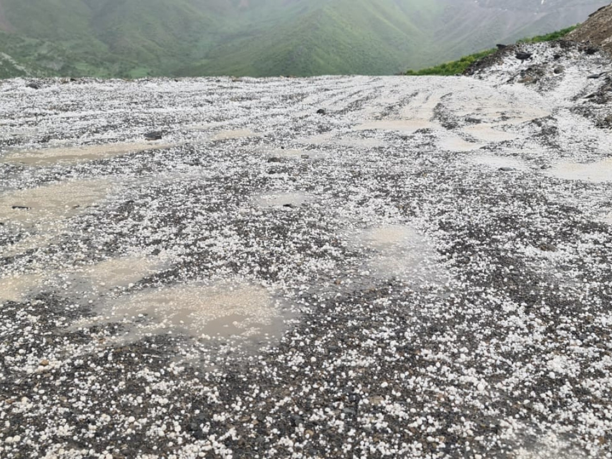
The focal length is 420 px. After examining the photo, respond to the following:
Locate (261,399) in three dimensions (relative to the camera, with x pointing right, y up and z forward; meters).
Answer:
(-0.79, -3.05, 7.54)

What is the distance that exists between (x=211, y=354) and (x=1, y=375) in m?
3.77

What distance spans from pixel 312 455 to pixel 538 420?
13.0ft

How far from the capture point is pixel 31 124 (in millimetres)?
24718

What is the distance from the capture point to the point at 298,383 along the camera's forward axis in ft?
25.9

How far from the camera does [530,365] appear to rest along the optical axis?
8475mm

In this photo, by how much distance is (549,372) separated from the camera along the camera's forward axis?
828 centimetres

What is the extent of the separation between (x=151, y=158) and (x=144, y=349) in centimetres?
1383

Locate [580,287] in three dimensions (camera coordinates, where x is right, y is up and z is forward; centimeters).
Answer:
(707, -150, 1094)

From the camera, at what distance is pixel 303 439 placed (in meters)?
6.80

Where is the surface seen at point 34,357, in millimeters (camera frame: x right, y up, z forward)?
(-5276, -2476, 8111)

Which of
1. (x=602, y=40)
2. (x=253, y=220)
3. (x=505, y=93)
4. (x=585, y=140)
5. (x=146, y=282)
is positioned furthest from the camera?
(x=602, y=40)

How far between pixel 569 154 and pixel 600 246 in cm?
1113

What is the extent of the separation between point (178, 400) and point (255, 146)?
1761cm

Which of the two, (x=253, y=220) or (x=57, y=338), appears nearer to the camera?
(x=57, y=338)

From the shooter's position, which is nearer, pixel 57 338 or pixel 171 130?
pixel 57 338

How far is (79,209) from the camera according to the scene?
14.7 m

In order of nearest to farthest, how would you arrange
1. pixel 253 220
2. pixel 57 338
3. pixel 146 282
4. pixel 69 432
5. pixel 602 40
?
pixel 69 432 < pixel 57 338 < pixel 146 282 < pixel 253 220 < pixel 602 40

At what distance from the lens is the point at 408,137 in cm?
2560

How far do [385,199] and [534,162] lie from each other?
9.49 meters

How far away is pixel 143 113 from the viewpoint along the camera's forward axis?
93.8 ft

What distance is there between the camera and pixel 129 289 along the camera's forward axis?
10.5 m

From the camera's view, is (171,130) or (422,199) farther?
(171,130)
